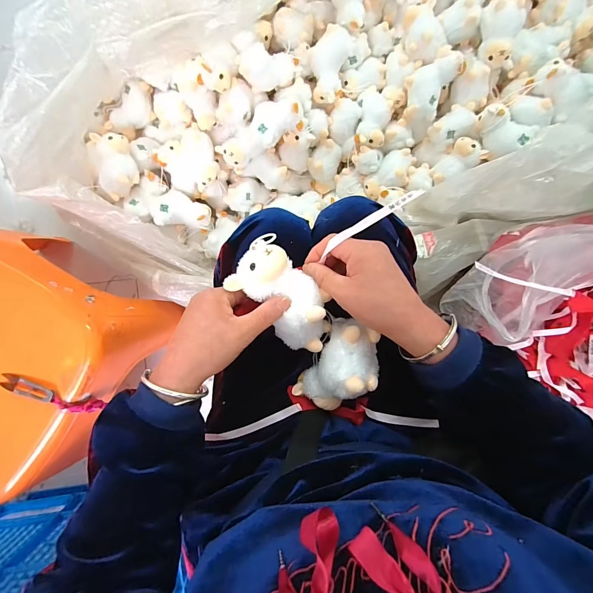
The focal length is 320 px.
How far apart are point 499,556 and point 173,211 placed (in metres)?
0.711

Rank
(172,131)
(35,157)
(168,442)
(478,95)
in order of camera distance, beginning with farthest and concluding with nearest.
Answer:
1. (172,131)
2. (478,95)
3. (35,157)
4. (168,442)

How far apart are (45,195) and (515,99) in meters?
0.824

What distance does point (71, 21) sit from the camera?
19.37 inches

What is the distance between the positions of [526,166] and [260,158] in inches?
19.77

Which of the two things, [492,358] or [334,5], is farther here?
[334,5]

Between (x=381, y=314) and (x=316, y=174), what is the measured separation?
0.523m

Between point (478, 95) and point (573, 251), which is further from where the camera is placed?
point (478, 95)

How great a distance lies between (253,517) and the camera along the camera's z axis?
0.284 meters

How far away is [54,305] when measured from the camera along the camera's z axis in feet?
1.801

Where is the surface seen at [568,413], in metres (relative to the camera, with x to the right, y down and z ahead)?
(0.258, 0.111, 0.305)

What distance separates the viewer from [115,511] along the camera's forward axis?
27.7 cm

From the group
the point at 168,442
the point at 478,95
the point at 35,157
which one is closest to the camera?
the point at 168,442

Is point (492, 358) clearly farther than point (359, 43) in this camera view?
No

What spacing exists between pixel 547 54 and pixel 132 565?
1002mm

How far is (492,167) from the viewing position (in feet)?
1.616

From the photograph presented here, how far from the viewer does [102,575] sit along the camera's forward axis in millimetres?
259

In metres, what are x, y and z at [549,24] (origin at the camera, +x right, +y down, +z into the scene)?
(0.508, -0.548, 0.647)

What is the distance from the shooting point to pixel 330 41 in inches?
24.51

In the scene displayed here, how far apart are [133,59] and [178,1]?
0.384ft

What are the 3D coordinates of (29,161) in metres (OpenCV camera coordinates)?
(-0.402, -0.203, 0.483)

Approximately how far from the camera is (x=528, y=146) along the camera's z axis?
0.468 metres

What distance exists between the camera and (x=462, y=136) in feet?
2.094
